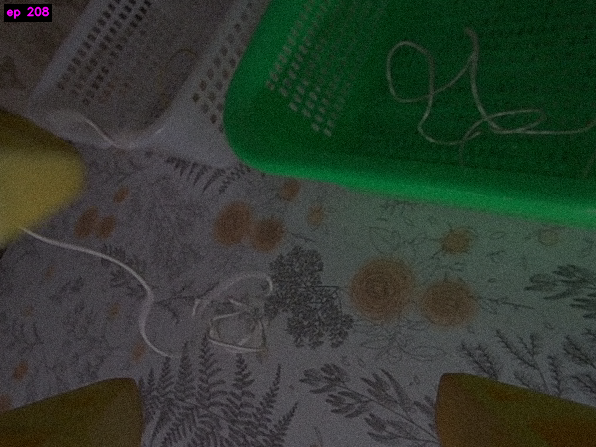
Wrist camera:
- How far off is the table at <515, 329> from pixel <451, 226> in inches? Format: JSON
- {"answer_in": 2.8}
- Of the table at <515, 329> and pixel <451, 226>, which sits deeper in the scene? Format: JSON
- {"answer": "pixel <451, 226>"}
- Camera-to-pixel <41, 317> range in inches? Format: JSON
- {"answer_in": 18.4}
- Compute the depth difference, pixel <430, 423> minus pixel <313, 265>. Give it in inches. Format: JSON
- {"answer_in": -3.2}
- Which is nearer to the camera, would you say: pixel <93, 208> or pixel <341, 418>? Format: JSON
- {"answer": "pixel <341, 418>"}
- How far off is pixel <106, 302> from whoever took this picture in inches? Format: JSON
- {"answer_in": 16.6}
